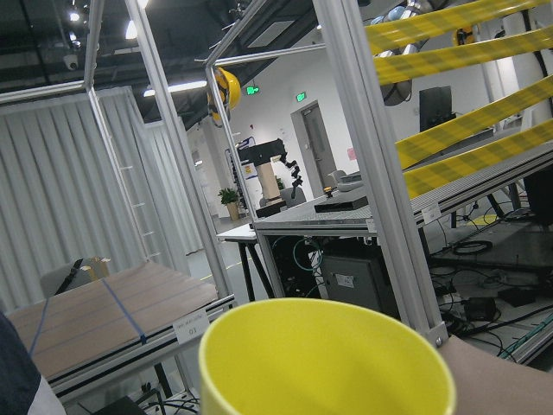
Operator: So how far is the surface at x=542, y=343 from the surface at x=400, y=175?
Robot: It's about 157.6 centimeters.
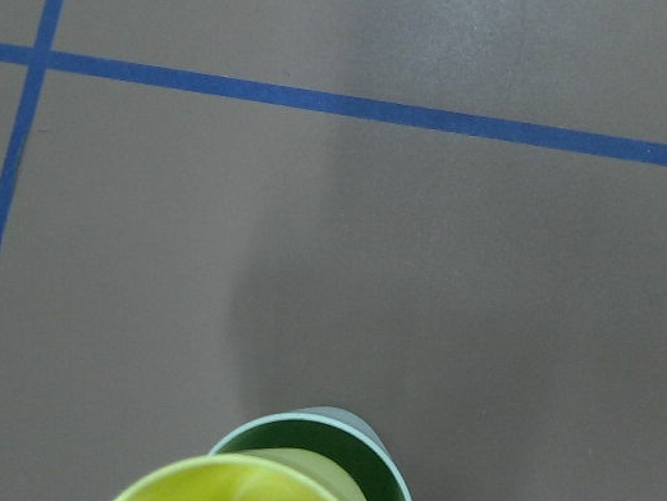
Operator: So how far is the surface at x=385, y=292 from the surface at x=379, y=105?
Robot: It's about 9.1 centimeters.
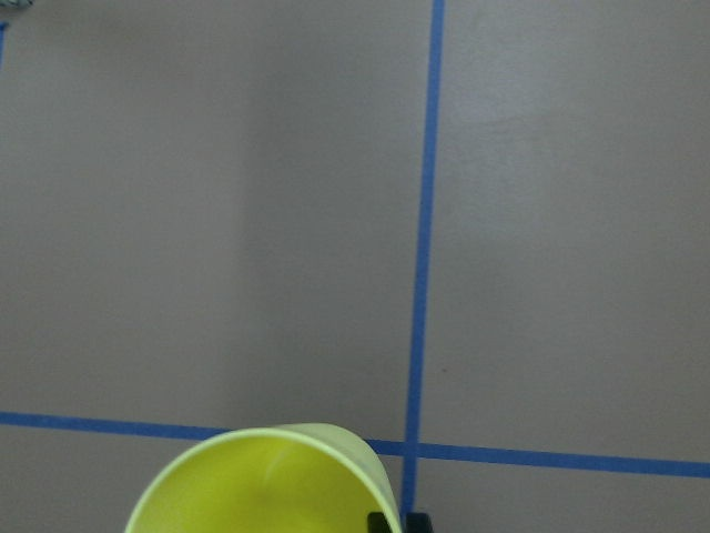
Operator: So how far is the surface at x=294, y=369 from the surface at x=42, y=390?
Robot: It's about 20.1 centimeters.
